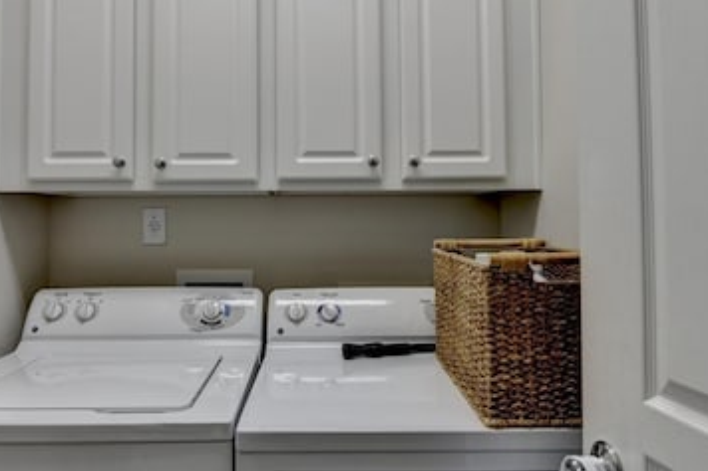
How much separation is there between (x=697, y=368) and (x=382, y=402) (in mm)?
652

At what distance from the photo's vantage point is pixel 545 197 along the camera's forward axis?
158 centimetres

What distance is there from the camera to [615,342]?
30.2 inches

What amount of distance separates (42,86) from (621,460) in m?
1.65

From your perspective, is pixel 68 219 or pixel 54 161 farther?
pixel 68 219

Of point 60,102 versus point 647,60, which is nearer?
point 647,60

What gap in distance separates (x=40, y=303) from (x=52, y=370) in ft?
1.15

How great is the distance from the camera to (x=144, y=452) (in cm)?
98

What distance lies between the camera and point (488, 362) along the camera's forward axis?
1034mm

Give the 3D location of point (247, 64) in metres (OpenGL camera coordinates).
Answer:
(-0.31, 0.50, -1.56)

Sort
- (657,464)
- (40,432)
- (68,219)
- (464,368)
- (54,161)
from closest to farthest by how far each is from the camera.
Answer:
(657,464) < (40,432) < (464,368) < (54,161) < (68,219)

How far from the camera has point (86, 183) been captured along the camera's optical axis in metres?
1.57

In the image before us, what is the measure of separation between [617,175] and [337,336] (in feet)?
3.35

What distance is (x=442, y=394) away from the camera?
1.20 metres

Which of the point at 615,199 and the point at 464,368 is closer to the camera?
the point at 615,199

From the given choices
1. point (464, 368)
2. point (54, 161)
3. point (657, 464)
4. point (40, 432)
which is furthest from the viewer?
point (54, 161)

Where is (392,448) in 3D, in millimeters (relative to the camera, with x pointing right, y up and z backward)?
(67, -376, -990)

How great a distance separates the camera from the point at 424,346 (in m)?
1.58

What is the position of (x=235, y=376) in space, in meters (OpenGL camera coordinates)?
(-0.28, -0.33, -1.30)

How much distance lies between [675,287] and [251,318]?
1222 mm

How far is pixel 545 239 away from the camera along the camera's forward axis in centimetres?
156

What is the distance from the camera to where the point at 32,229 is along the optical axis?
1772mm

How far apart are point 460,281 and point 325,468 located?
1.57 ft
